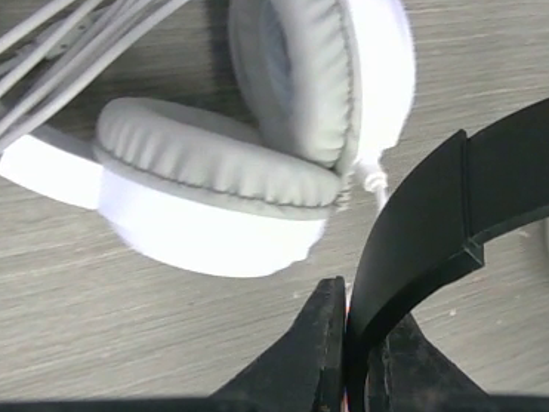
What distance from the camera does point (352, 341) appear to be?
0.10 metres

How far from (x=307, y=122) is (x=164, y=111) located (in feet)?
0.27

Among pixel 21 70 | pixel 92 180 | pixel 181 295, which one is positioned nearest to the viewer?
pixel 21 70

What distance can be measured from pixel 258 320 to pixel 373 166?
150 millimetres

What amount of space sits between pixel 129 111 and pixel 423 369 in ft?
0.61

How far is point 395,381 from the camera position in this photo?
8.3 cm

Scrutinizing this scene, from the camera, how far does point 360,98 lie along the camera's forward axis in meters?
0.24

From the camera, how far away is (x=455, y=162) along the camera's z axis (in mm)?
91

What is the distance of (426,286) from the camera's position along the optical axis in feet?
0.29

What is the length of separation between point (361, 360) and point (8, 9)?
23.8cm

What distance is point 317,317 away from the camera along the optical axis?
0.371 ft

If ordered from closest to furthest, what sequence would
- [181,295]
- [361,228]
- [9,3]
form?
[9,3] → [181,295] → [361,228]

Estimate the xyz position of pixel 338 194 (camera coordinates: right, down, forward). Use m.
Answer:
(0.027, -0.005, 0.266)

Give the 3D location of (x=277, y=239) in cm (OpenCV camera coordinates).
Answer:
(0.2, 1.3, 24.8)

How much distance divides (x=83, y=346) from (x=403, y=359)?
0.28m

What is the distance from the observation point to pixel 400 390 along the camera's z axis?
3.13 inches

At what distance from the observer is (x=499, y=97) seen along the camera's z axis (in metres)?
0.39

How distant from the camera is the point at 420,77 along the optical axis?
36.3 centimetres

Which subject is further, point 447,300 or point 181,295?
point 447,300

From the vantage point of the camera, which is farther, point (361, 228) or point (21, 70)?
point (361, 228)

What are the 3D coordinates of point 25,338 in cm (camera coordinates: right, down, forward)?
(-11.8, 6.4, 32.7)

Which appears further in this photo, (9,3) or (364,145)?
(9,3)
